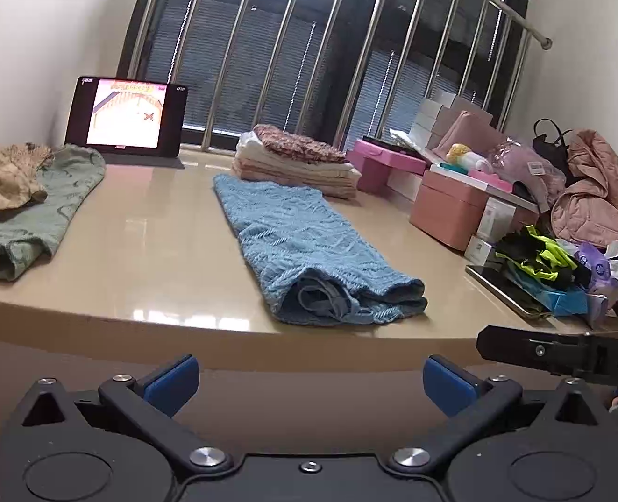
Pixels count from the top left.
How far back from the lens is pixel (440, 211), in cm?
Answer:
67.5 centimeters
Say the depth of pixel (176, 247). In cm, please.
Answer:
35.0 centimeters
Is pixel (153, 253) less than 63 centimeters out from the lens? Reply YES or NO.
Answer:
YES
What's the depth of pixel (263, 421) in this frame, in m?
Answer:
0.282 meters
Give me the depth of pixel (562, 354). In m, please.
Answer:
0.112 meters
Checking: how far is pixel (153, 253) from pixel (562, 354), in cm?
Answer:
33.9 centimeters
